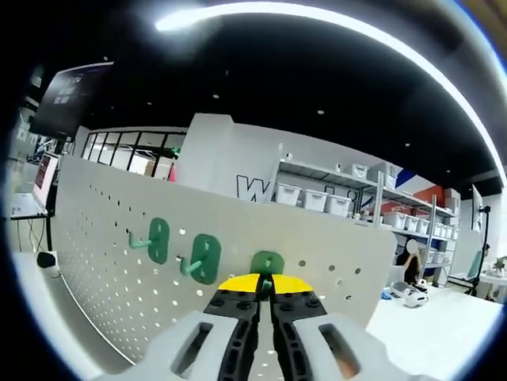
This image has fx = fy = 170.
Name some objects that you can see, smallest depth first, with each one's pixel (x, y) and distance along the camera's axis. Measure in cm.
- white storage bin: [397, 220]; 196.9 cm
- white storage bin: [337, 205]; 198.7 cm
- white storage bin: [288, 194]; 200.6 cm
- white storage bin: [313, 200]; 201.1 cm
- white storage bin: [390, 171]; 205.5 cm
- white storage bin: [358, 171]; 211.7 cm
- metal shelving unit: [288, 167]; 217.7 cm

